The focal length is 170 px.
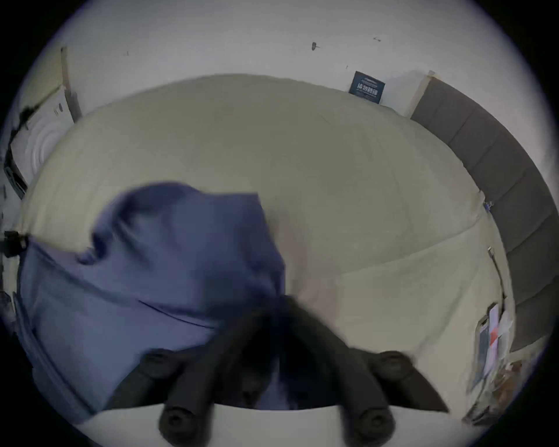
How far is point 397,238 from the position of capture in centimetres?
13.9

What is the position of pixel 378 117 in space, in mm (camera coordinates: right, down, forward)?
(278, -300, 350)

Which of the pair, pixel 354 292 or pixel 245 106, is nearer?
pixel 354 292

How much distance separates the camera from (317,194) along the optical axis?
0.507ft

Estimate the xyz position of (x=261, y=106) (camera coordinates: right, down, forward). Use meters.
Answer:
(-0.035, -0.233, 0.273)

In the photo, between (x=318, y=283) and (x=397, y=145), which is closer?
(x=318, y=283)

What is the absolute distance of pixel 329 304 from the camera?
0.346ft

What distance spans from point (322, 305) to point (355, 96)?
0.82 meters

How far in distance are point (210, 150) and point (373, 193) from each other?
19.8 centimetres

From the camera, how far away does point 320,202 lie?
0.491ft

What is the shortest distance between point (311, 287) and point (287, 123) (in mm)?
236

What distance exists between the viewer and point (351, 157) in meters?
0.20

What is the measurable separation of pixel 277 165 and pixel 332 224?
0.09 metres

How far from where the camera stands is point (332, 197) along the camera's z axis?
155mm

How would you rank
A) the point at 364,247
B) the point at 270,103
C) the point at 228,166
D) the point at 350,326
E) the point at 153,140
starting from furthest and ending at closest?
the point at 270,103 → the point at 153,140 → the point at 228,166 → the point at 364,247 → the point at 350,326

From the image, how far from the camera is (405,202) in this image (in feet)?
0.54

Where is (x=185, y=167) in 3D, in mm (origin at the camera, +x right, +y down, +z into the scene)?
(-104, -63, 159)

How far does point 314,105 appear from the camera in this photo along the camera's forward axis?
0.31m

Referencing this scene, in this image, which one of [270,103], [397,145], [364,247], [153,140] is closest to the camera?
[364,247]

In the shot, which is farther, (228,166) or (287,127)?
(287,127)

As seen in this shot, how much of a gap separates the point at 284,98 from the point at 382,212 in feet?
1.14

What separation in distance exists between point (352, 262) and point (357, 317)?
4.4 cm

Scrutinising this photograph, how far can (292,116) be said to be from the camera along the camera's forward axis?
0.821 feet
